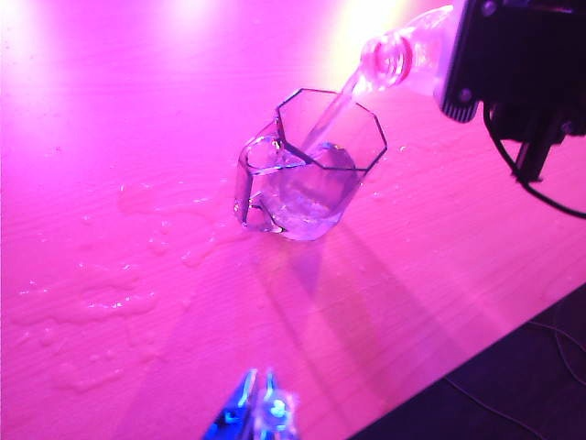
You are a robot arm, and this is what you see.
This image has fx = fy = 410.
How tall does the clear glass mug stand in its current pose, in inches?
4.0
